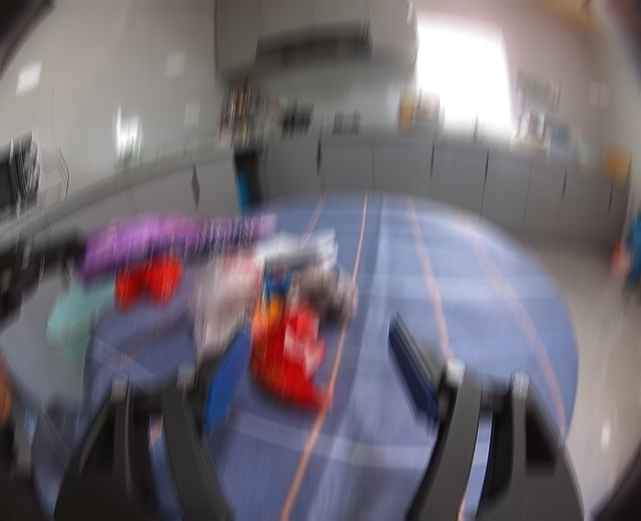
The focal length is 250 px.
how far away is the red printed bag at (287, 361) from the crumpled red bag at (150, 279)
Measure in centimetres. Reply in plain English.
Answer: The distance is about 21.1 cm.
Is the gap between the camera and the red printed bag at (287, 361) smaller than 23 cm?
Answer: yes
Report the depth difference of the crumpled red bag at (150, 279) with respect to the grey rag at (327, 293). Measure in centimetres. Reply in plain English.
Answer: Something like 4.1 cm.
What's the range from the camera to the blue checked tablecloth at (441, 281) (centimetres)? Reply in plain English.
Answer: Looks like 25.7 cm.
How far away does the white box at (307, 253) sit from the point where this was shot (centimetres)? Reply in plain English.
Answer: 25.8 cm, roughly.
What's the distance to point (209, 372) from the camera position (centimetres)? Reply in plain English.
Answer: 7.6 cm.
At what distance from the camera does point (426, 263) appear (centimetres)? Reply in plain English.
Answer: It's 29.3 cm away.
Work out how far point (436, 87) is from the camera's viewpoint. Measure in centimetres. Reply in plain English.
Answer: The depth is 159.2 cm.
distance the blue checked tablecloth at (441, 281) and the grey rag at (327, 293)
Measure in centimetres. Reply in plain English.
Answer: The distance is about 14.4 cm.
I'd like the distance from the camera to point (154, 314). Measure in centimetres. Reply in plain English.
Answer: Approximately 22.9 cm.
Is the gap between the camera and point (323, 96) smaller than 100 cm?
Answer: no
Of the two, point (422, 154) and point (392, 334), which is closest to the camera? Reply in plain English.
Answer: Point (392, 334).
